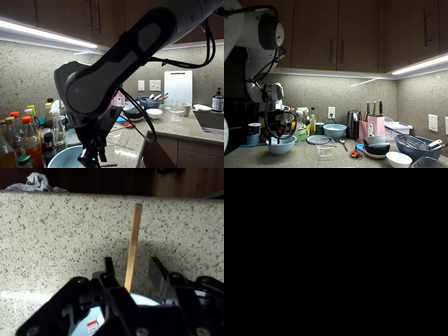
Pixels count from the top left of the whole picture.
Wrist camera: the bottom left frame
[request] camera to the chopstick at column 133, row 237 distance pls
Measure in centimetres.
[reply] About 15.2 centimetres.
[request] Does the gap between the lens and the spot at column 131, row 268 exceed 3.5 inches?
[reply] yes
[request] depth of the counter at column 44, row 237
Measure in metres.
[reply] Roughly 0.272 metres from the viewpoint.
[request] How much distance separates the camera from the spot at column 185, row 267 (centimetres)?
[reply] Roughly 26.8 centimetres from the viewpoint.
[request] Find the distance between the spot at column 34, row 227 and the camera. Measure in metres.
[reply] Its depth is about 0.271 metres.
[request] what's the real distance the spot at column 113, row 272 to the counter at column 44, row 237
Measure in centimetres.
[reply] Around 18.1 centimetres, point to point.
